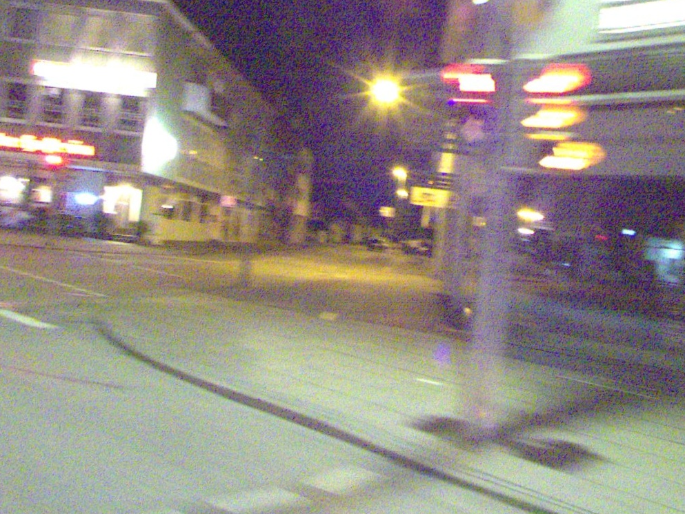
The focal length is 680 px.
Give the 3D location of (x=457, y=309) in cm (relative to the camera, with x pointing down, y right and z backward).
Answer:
(116, 265, -1536)

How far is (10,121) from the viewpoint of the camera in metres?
31.2

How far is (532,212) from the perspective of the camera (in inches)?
385

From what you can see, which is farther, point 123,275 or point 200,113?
point 200,113

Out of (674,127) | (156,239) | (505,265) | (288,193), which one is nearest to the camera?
(505,265)

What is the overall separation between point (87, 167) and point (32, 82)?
13.7 feet

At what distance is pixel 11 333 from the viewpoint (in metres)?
8.63

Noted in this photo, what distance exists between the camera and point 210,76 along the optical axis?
3806 centimetres

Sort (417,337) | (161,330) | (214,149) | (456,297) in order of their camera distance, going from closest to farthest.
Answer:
(161,330) → (417,337) → (456,297) → (214,149)

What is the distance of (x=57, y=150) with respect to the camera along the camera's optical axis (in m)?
30.8

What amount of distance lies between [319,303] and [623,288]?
6303 millimetres

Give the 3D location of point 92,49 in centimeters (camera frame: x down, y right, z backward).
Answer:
(-856, -1058, -3080)

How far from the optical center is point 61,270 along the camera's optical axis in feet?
59.6

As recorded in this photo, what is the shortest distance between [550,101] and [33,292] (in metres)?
10.7

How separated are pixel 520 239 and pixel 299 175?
209 feet

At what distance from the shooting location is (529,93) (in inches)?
201

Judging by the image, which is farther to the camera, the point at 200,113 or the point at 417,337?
the point at 200,113

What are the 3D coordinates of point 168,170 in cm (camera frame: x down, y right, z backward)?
(-389, -797, -3320)

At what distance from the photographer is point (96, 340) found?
28.8ft

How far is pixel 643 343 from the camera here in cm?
831

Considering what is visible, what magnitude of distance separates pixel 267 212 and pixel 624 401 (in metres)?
54.0

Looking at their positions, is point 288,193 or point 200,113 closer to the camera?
point 200,113

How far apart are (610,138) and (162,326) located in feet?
21.3
